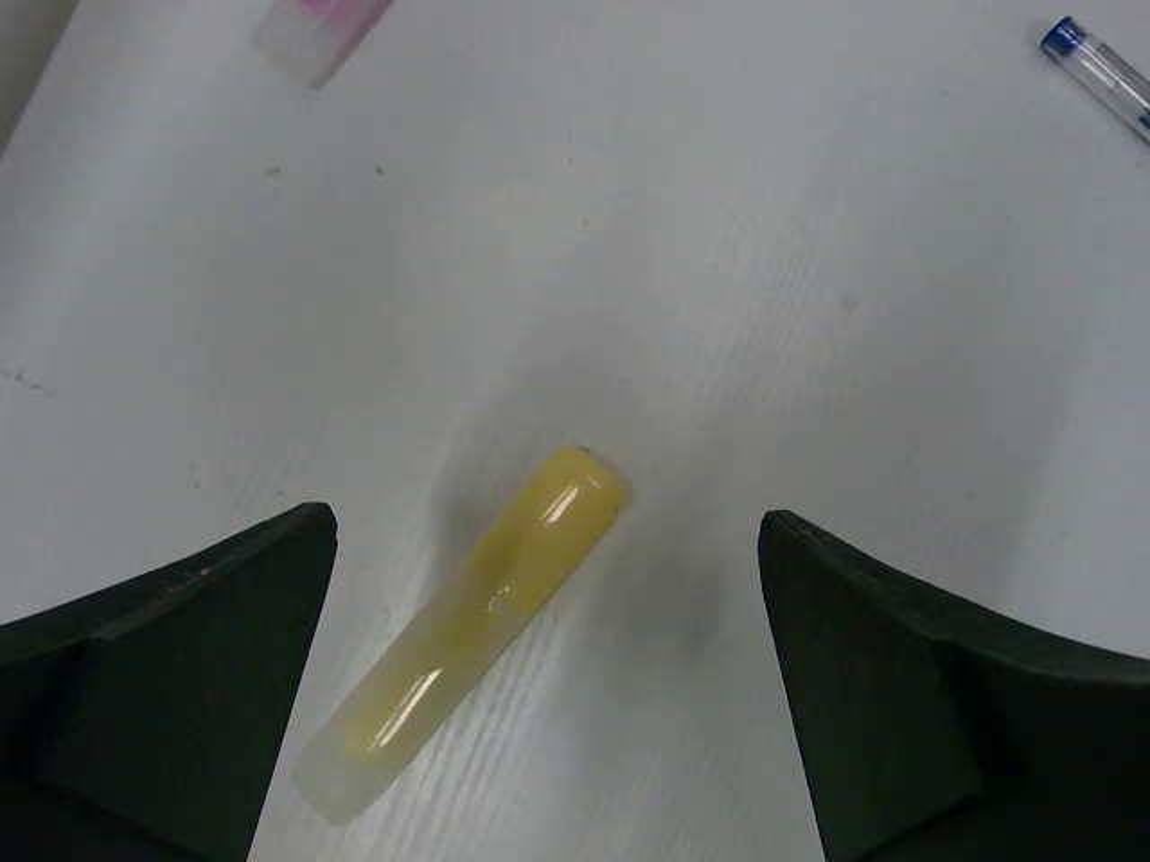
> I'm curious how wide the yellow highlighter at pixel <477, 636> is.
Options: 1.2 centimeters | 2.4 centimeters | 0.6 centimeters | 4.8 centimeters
2.4 centimeters
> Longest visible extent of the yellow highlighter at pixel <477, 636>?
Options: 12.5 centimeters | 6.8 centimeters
12.5 centimeters
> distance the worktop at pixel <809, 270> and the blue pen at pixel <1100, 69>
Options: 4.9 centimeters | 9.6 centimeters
9.6 centimeters
